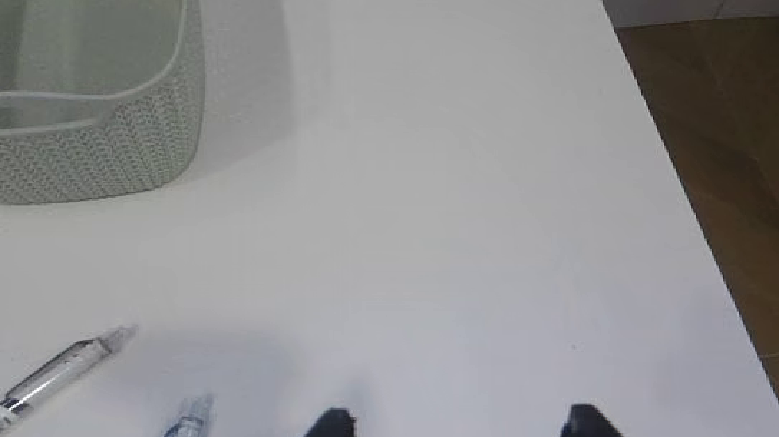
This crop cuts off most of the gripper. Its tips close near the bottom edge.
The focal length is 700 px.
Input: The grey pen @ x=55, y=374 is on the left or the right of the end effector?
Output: From what I can see, left.
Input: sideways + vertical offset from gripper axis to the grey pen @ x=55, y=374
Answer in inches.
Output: It's 7.5 in to the left and 4.3 in down.
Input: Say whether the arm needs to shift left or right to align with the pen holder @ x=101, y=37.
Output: Pretty sure it's left.
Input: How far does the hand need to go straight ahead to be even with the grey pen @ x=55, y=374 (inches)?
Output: About 7.8 in, forward only.
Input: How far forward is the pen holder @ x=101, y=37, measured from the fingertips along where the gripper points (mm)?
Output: Approx. 384 mm.
